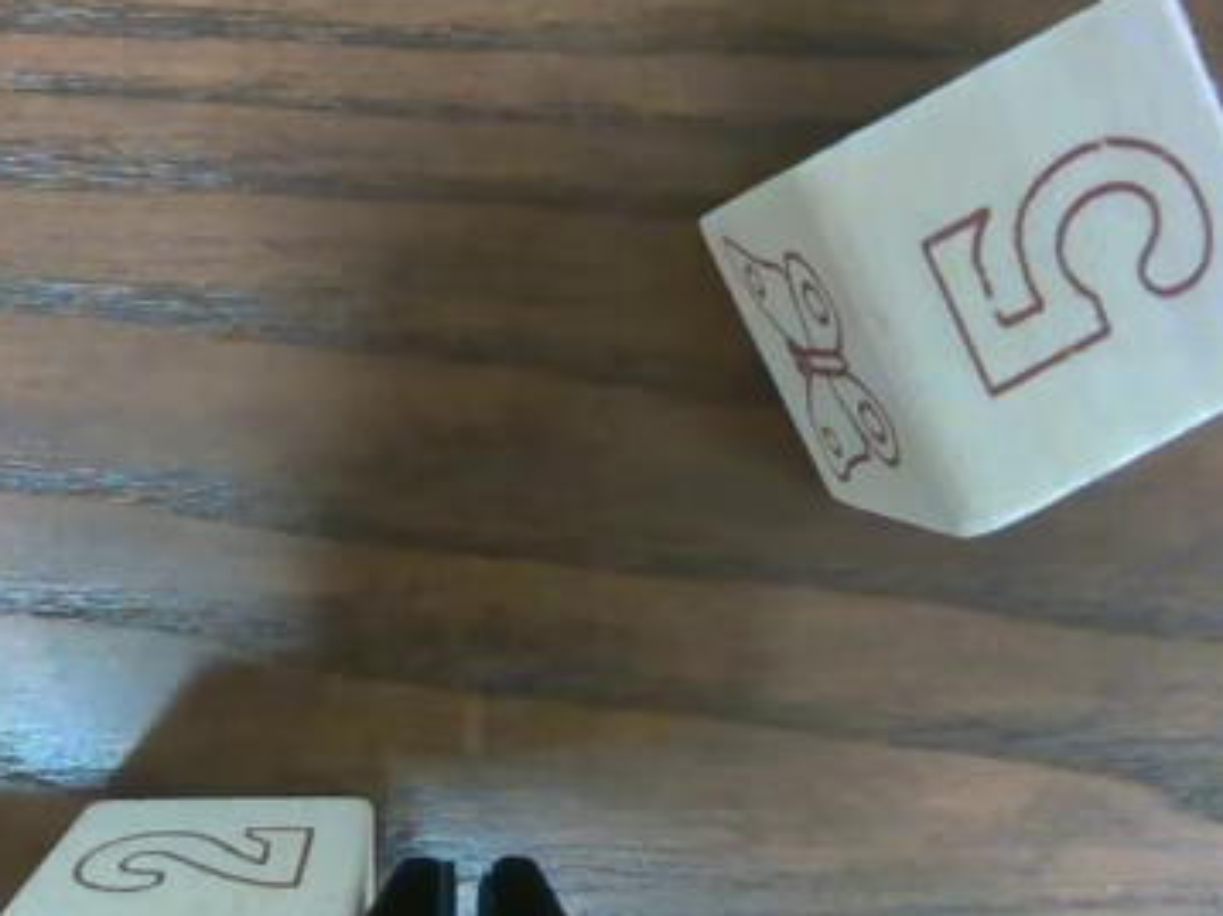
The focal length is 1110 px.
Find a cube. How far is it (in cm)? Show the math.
Pixel: (1009, 271)
Edges: (926, 99), (1119, 461)
Apparent size = sqrt((1119 - 926)**2 + (461 - 99)**2) = 410 px
Actual size ~ 2.9 cm
Distance from the camera = focal length * actual size / apparent size = 1110 * 2.9 / 410 = 7.9 cm
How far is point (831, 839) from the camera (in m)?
0.115
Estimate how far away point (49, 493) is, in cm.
10.8
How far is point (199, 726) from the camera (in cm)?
11.1
